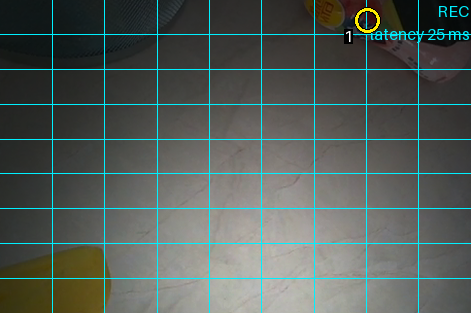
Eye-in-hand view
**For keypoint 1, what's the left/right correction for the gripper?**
right: 2.7 inches

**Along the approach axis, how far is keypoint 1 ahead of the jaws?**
approximately 12.2 inches

